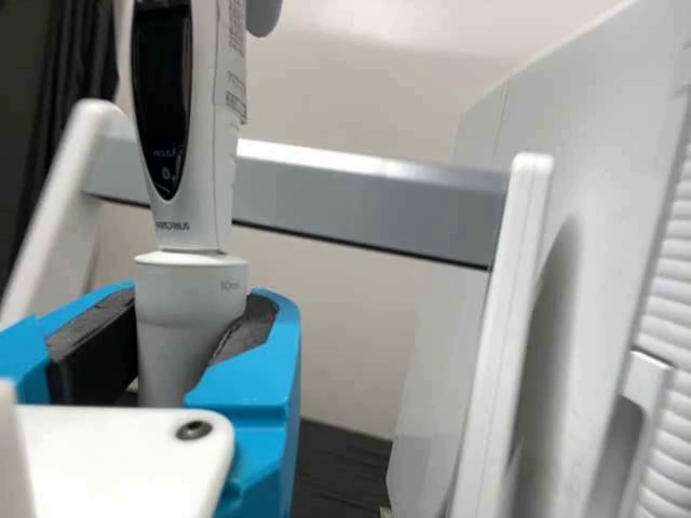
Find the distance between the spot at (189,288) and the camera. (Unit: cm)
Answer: 10.6 centimetres
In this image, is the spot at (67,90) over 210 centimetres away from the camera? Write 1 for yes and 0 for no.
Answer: 0
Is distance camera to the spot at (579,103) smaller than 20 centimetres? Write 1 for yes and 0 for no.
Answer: 0
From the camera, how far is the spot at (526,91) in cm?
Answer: 34.8 centimetres
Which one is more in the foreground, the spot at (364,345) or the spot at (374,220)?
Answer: the spot at (374,220)
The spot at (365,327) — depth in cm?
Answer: 86.9 centimetres
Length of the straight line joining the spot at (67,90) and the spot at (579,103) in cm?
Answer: 105.3 centimetres
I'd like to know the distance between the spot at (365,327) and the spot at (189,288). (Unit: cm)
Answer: 77.5 centimetres
